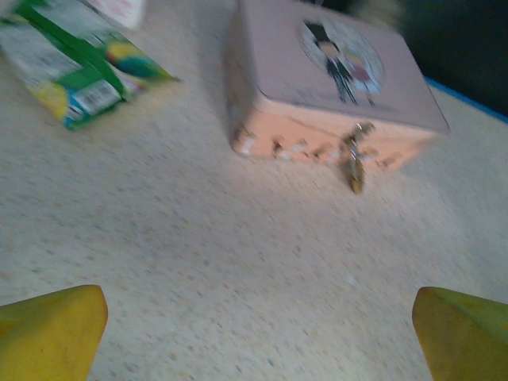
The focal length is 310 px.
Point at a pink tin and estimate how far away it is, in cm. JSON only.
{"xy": [313, 71], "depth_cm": 31.2}
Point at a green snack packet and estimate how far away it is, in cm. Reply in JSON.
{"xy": [71, 59], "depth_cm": 27.9}
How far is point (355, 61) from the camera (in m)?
0.351
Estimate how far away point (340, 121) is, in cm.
30.4
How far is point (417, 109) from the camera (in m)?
0.348
